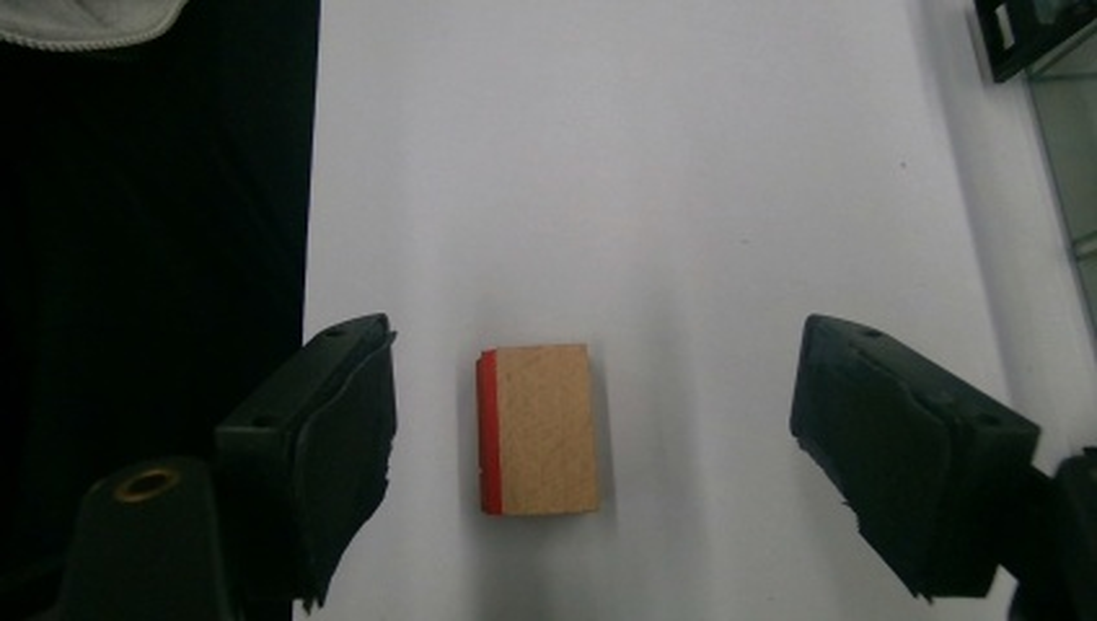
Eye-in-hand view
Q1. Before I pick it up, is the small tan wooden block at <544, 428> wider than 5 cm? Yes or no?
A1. No

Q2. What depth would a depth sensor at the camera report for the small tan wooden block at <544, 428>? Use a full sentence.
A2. The distance from the camera to the small tan wooden block at <544, 428> is 12.0 cm.

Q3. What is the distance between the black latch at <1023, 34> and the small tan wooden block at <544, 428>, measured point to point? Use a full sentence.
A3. The small tan wooden block at <544, 428> lies at a distance from the black latch at <1023, 34> of about 14.7 cm.

